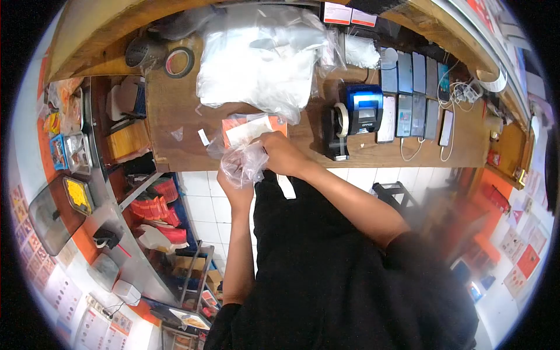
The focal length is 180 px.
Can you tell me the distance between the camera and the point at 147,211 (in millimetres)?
1001

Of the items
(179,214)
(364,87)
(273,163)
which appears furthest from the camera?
(179,214)

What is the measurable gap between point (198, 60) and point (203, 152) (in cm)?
30.5

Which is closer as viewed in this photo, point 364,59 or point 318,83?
point 364,59

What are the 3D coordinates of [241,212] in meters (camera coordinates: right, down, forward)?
(-0.097, 0.094, 0.387)

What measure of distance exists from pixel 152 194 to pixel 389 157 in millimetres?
1549

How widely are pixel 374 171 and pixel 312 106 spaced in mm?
1288

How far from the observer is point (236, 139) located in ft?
1.372

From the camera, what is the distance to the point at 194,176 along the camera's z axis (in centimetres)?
173.4

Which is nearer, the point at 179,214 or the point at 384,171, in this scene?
the point at 179,214

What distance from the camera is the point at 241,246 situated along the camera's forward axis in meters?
0.380

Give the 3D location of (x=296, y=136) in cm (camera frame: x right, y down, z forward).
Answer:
(3.6, -10.4, 54.7)

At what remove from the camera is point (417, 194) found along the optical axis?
1769 millimetres

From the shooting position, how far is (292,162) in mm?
334

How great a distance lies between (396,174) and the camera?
62.86 inches

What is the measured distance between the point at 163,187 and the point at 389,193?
2026mm

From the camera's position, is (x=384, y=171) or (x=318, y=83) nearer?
(x=318, y=83)

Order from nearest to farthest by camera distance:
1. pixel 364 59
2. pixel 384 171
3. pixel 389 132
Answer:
pixel 364 59
pixel 389 132
pixel 384 171

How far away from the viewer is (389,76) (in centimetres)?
46.9

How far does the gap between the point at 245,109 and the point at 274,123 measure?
13.0cm

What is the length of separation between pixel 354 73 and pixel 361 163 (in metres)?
0.313

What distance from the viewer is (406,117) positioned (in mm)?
528

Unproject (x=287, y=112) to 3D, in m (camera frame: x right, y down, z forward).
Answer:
(0.007, -0.148, 0.438)
